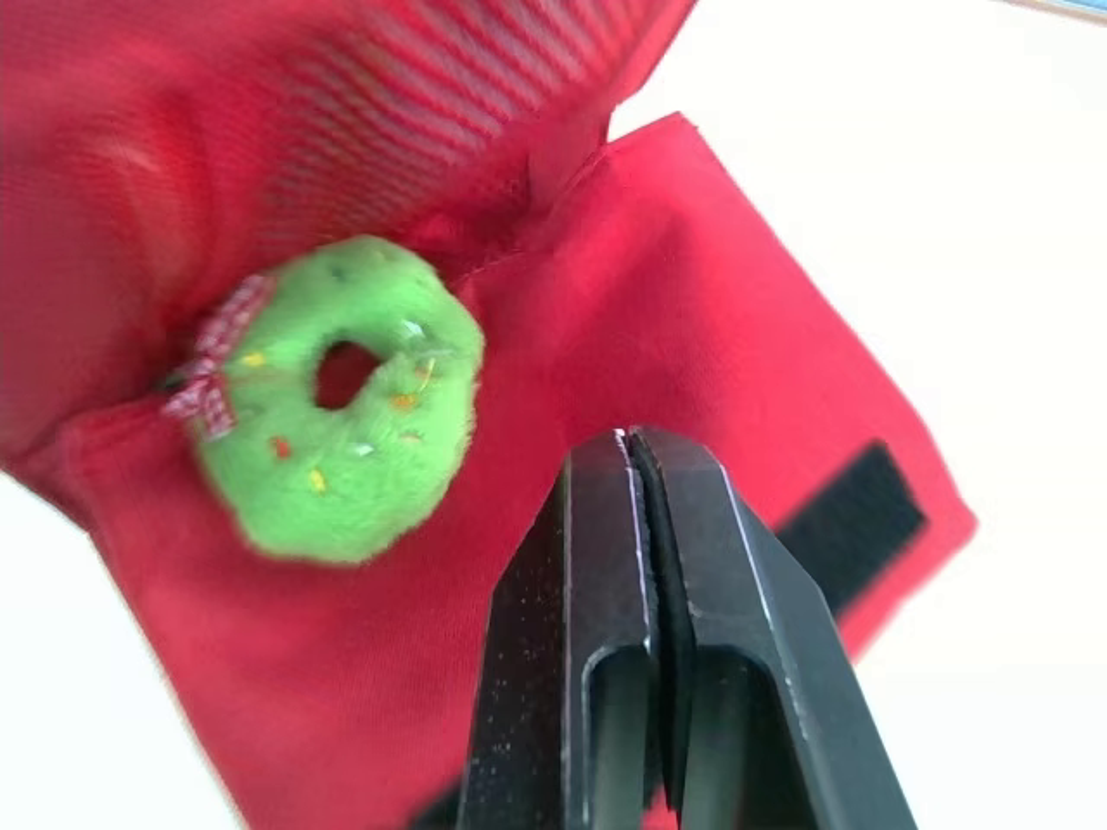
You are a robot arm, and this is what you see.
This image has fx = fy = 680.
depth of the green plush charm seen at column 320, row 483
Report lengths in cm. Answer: 11.9 centimeters
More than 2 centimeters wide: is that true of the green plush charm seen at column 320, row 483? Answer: Yes
